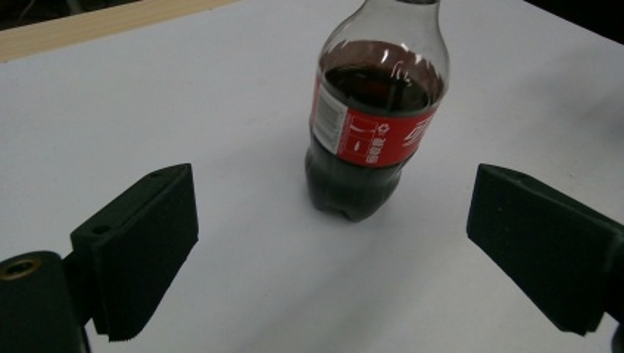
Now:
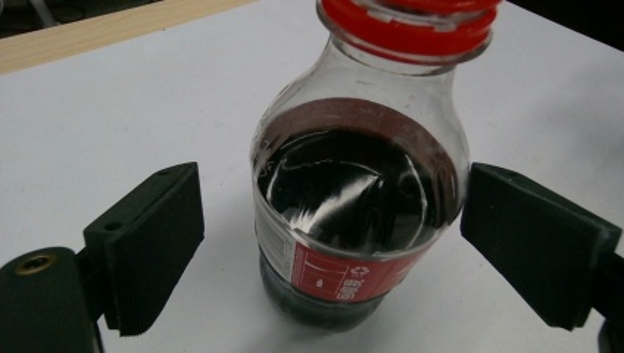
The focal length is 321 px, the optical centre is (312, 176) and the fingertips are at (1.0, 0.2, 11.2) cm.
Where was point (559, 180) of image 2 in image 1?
[536, 134]
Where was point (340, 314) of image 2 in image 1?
[367, 183]
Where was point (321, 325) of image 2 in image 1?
[350, 203]
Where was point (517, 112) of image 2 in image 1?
[506, 82]
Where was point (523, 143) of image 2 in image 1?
[509, 105]
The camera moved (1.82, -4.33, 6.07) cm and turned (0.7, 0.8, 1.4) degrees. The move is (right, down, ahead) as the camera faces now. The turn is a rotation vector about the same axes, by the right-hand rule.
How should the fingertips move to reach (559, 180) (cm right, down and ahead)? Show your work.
Match in image 1: (536, 134)
Lens distortion: small
Corrected for the turn = (536, 134) rotated by (-0.7, -0.8, -1.4) degrees = (528, 133)
Parallax in y = 133 - 180 = -47 px
Pixels from centre = 133 - 176 = -43 px
Depth = (focal length * move down - pixels from centre * move ahead) / parallax = (321 * (-4.33) - (-43) * 6.07) / (-47) = (-1389.93 - (-261.01)) / (-47) = -1128.92 / (-47) = 24.0 cm
Right of the camera ~ 18.8 cm
Down from the camera ~ 0.3 cm
From the fingertips = (right, down, depth) - fingertips = (18.8, 0.3, 24.0) - (1.0, 0.2, 11.2) = (17.8, 0.1, 12.8) cm
Is that point where the fingertips would close? no
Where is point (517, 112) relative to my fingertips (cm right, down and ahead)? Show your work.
Match in image 1: (506, 82)
Lens distortion: small
Corrected for the turn = (506, 82) rotated by (-0.7, -0.8, -1.4) degrees = (497, 82)
Parallax in y = 82 - 112 = -30 px
Pixels from centre = 82 - 176 = -94 px
Depth = (focal length * move down - pixels from centre * move ahead) / parallax = (321 * (-4.33) - (-94) * 6.07) / (-30) = (-1389.93 - (-570.58)) / (-30) = -819.35 / (-30) = 27.3 cm
Right of the camera ~ 17.6 cm
Down from the camera ~ -5.5 cm
From the fingertips = (right, down, depth) - fingertips = (17.6, -5.5, 27.3) - (1.0, 0.2, 11.2) = (16.6, -5.7, 16.1) cm
Is that point where the fingertips would close? no
